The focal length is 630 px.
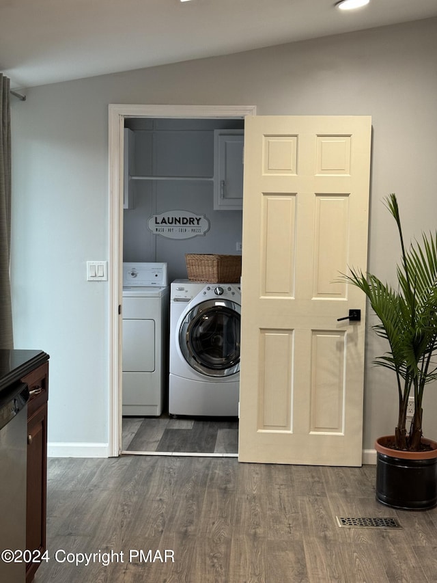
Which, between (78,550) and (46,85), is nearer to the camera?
(78,550)

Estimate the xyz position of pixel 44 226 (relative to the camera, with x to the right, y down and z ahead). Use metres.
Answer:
(-1.08, -0.40, 3.88)

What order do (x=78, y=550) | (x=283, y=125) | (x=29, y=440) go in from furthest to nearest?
(x=283, y=125) > (x=78, y=550) > (x=29, y=440)

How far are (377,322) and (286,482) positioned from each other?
43.5 inches

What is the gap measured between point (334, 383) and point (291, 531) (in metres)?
1.11

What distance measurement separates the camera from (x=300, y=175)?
3.71m

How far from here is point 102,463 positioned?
12.5ft

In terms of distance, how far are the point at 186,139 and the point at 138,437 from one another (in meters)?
2.61

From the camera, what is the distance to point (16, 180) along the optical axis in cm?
386

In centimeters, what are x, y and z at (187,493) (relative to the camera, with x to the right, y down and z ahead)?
(-17, 107, 335)

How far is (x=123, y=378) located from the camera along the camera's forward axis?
16.0 ft

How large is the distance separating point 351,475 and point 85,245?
2.11 meters

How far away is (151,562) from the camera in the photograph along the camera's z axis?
2592 mm

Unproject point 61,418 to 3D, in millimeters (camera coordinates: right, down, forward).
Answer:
(-991, 799, 3949)

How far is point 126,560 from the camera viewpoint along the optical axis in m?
2.60

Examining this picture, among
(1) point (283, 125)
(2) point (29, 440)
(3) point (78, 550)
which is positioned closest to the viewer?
(2) point (29, 440)

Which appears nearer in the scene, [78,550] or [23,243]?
[78,550]

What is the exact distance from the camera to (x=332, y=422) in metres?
3.80

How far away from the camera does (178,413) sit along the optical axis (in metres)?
4.89

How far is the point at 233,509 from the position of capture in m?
3.13

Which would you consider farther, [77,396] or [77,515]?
[77,396]

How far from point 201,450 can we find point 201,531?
1.25m

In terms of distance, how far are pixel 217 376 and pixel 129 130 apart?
216 centimetres
